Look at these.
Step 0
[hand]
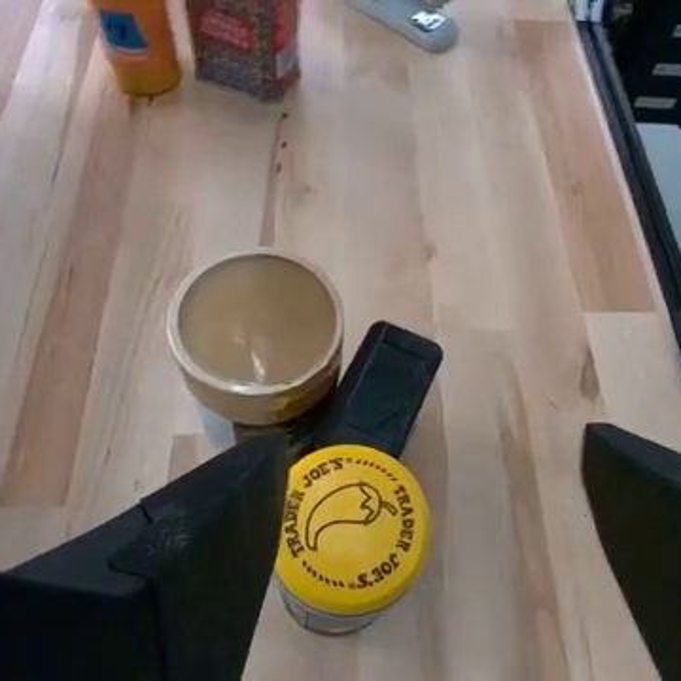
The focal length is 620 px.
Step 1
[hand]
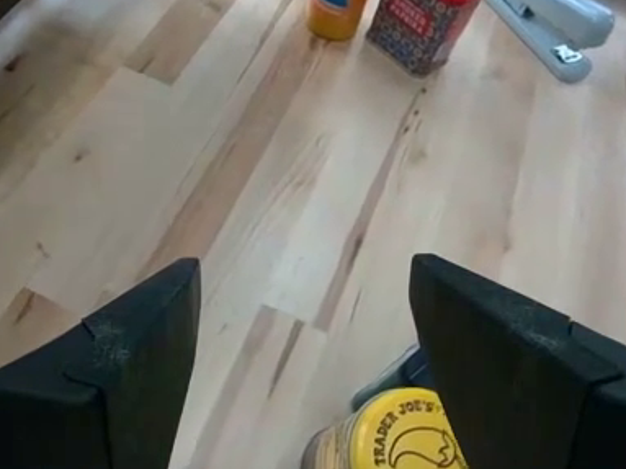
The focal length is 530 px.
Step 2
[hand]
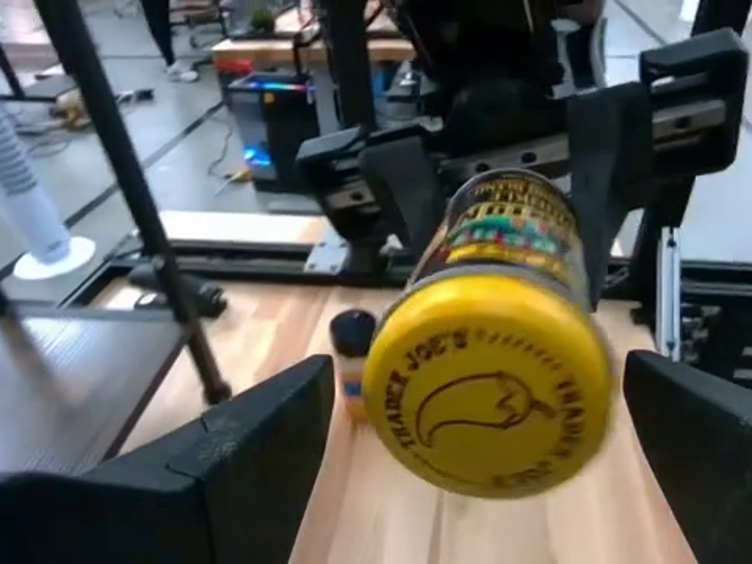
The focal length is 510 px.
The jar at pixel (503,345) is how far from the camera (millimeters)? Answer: 80 mm.
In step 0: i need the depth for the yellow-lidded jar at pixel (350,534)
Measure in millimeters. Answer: It's about 176 mm away.
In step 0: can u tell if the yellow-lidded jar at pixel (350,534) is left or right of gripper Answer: Easy: left.
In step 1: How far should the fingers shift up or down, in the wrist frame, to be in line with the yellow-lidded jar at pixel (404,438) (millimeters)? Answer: The yellow-lidded jar at pixel (404,438) is 91 mm down.
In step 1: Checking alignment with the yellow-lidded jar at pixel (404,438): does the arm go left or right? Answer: Right, judging by the image.
